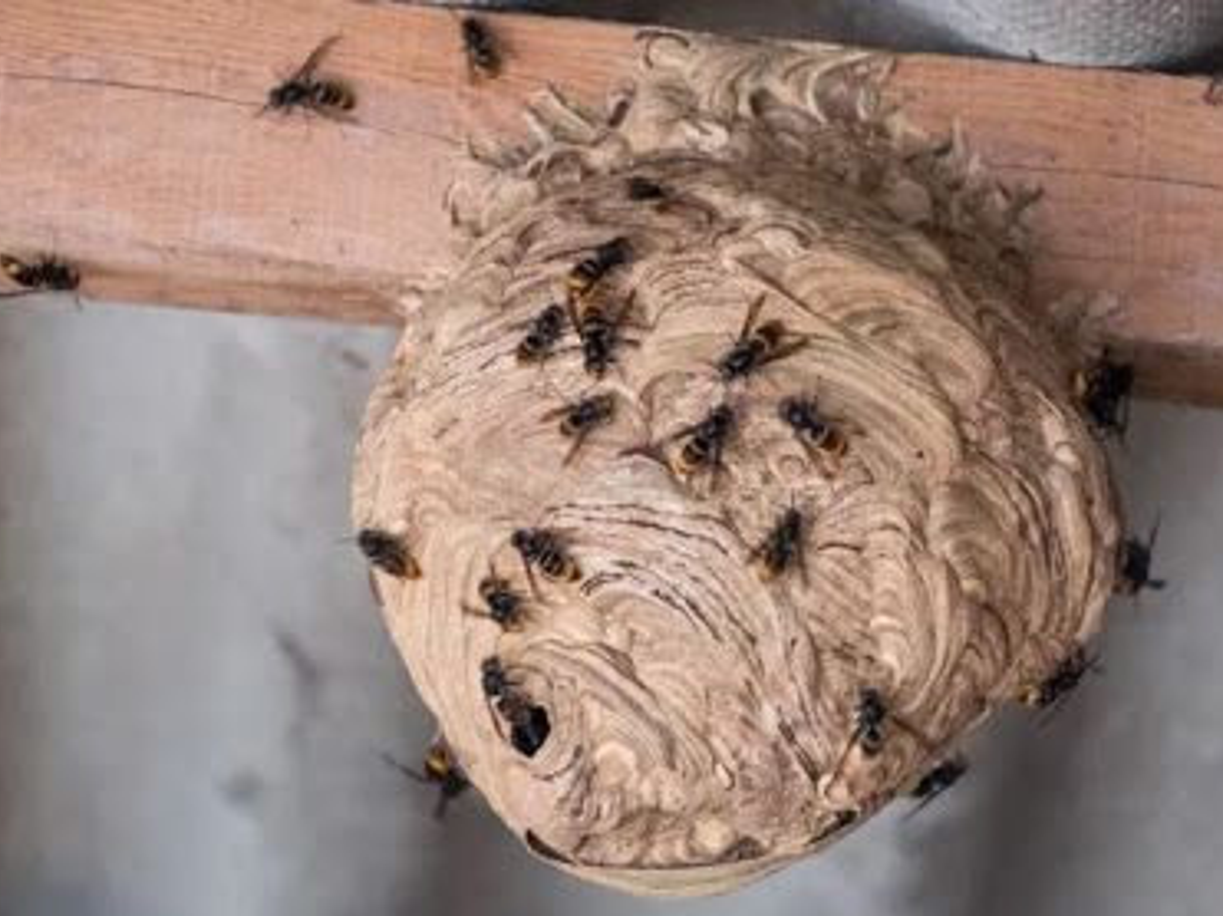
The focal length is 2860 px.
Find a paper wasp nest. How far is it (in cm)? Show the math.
Pixel: (690, 532)
Edges: (664, 894), (796, 51)
Apparent span = sqrt((796 - 664)^2 + (894 - 51)^2) = 853 px
True span: about 23.5 cm
Distance = focal length * true span / apparent span = 2860 * 23.5 / 853 = 78.8 cm
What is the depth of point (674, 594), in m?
0.765
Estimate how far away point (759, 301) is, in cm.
78.3
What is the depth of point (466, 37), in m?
0.866
